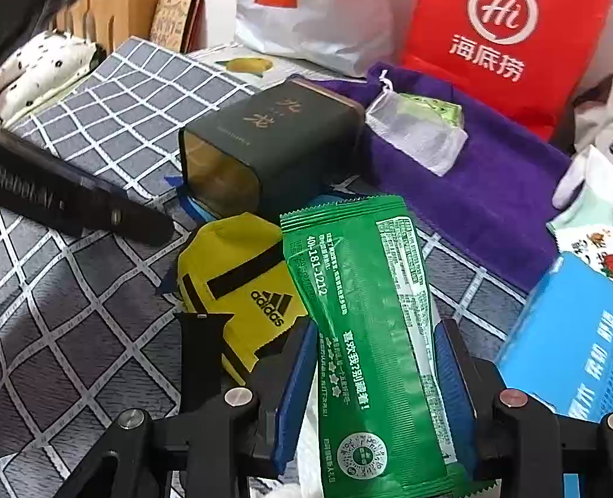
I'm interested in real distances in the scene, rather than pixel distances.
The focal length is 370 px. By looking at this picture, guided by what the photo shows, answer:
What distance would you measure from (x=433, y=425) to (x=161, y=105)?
379 mm

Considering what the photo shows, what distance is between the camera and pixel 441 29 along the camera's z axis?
1.232 ft

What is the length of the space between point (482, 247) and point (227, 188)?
0.180 metres

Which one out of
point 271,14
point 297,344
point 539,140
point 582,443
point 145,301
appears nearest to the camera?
point 582,443

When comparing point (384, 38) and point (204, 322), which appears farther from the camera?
point (384, 38)

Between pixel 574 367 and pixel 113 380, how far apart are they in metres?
0.229

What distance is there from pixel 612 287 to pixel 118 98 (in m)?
0.494

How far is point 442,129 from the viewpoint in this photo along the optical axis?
0.335 meters

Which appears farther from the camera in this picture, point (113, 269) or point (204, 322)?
point (113, 269)

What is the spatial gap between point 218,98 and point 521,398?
0.369m

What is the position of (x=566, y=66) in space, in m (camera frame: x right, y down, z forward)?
(0.283, -0.209, 0.295)

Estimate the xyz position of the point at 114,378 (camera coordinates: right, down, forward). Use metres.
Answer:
(-0.105, 0.068, 0.167)

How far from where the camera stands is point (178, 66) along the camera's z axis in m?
0.387

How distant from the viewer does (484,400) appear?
0.073 metres

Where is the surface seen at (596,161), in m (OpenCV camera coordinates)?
(0.257, -0.079, 0.246)

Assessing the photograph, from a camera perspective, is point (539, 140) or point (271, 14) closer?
point (539, 140)

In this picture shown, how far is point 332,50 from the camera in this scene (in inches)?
16.75

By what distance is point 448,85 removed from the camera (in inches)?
15.63

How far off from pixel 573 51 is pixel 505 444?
42.2cm

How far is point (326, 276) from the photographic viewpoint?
0.139m

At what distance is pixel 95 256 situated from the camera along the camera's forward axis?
0.214 metres

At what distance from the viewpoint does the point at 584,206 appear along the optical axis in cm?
25.1

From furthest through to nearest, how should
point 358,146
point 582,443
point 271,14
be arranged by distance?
point 271,14, point 358,146, point 582,443
